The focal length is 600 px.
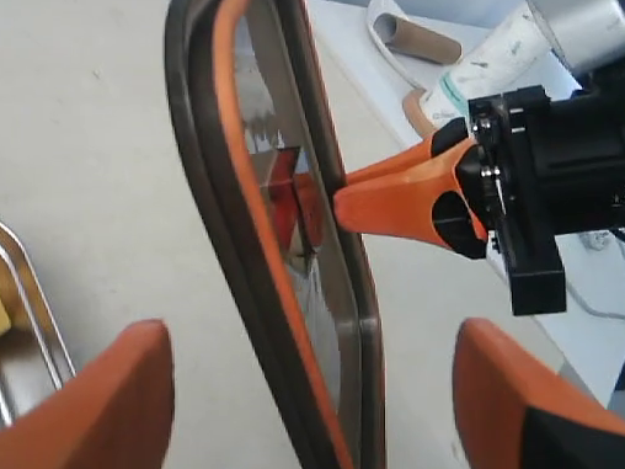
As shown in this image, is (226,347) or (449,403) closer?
(226,347)

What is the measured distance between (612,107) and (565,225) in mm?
55

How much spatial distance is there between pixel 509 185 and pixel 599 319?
805 mm

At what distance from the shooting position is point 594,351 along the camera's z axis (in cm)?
89.1

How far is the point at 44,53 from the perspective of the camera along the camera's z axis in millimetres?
549

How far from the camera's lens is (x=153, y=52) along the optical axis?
2.164 ft

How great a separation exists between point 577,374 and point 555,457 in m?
0.82

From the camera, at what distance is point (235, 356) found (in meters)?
0.48

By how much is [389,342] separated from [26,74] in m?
0.42

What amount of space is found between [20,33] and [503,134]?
462 millimetres

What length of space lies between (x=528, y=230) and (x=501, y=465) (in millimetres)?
175

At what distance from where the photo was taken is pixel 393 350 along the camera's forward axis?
0.61 meters

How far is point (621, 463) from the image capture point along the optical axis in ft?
0.24

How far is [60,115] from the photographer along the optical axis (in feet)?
1.70

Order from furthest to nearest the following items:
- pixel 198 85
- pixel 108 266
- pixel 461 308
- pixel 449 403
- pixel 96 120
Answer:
pixel 461 308 > pixel 449 403 > pixel 96 120 > pixel 108 266 > pixel 198 85

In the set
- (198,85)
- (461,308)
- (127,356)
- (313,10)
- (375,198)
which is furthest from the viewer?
(313,10)

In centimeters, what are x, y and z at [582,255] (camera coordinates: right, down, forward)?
(47.3, 3.6, 107.6)

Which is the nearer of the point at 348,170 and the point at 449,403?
the point at 449,403

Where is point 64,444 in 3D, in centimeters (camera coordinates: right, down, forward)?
(-3.0, 2.5, 7.5)

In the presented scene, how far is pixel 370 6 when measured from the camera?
1161 mm

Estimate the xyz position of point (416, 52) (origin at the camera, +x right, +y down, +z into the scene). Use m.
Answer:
(0.196, -0.343, 1.130)

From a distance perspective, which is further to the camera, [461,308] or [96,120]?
[461,308]

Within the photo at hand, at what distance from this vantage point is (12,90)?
49.9 centimetres
